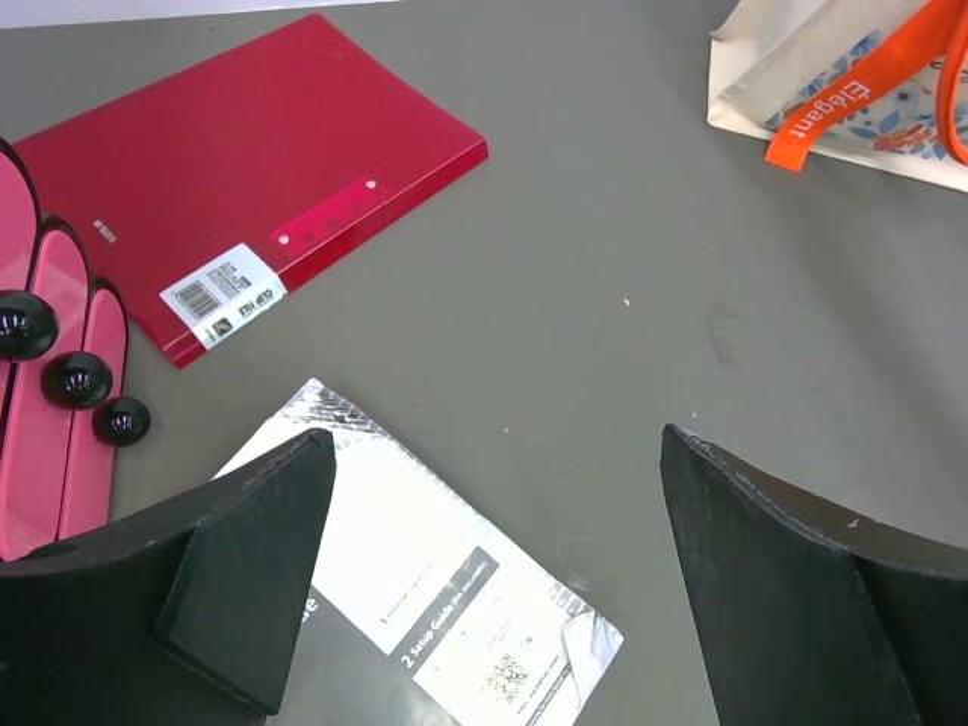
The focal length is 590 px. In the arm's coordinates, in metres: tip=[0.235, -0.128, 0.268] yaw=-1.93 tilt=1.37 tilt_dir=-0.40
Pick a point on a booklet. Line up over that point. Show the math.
Booklet: pixel (462, 619)
Going straight down, the gripper lands at: (433, 580)
Offset right in the picture ≈ 0.018 m
Offset up in the picture ≈ -0.021 m
Picture right, in the arm's axes = (cos(yaw), sin(yaw)) = (cos(-1.93), sin(-1.93)) = (-0.352, -0.936)
Picture up, in the arm's axes = (-sin(yaw), cos(yaw)) = (0.936, -0.352)
Move = offset right * picture right + offset up * picture up = 0.018 * (-0.352, -0.936) + (-0.021) * (0.936, -0.352) = (-0.026, -0.009) m
New position = tip + move = (0.235, -0.128) + (-0.026, -0.009) = (0.209, -0.137) m
Distance to move = sqrt((-0.026)^2 + (-0.009)^2) = 0.028 m
Lined up before moving (within 0.02 m)? 0.028 >= 0.02, so no
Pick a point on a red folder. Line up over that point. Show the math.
Red folder: pixel (214, 188)
Going straight down, the gripper lands at: (433, 580)
Offset right in the picture ≈ -0.189 m
Offset up in the picture ≈ 0.288 m
Picture right, in the arm's axes = (cos(yaw), sin(yaw)) = (cos(-1.93), sin(-1.93)) = (-0.352, -0.936)
Picture up, in the arm's axes = (-sin(yaw), cos(yaw)) = (0.936, -0.352)
Move = offset right * picture right + offset up * picture up = -0.189 * (-0.352, -0.936) + 0.288 * (0.936, -0.352) = (0.336, 0.076) m
New position = tip + move = (0.235, -0.128) + (0.336, 0.076) = (0.571, -0.052) m
Distance to move = sqrt(0.336^2 + 0.076^2) = 0.344 m
Lined up before moving (within 0.02 m)? 0.344 >= 0.02, so no
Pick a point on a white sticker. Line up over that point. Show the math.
White sticker: pixel (230, 291)
Going straight down, the gripper lands at: (433, 580)
Offset right in the picture ≈ -0.156 m
Offset up in the picture ≈ 0.190 m
Picture right, in the arm's axes = (cos(yaw), sin(yaw)) = (cos(-1.93), sin(-1.93)) = (-0.352, -0.936)
Picture up, in the arm's axes = (-sin(yaw), cos(yaw)) = (0.936, -0.352)
Move = offset right * picture right + offset up * picture up = -0.156 * (-0.352, -0.936) + 0.190 * (0.936, -0.352) = (0.233, 0.079) m
New position = tip + move = (0.235, -0.128) + (0.233, 0.079) = (0.468, -0.049) m
Distance to move = sqrt(0.233^2 + 0.079^2) = 0.246 m
Lined up before moving (within 0.02 m)? 0.246 >= 0.02, so no
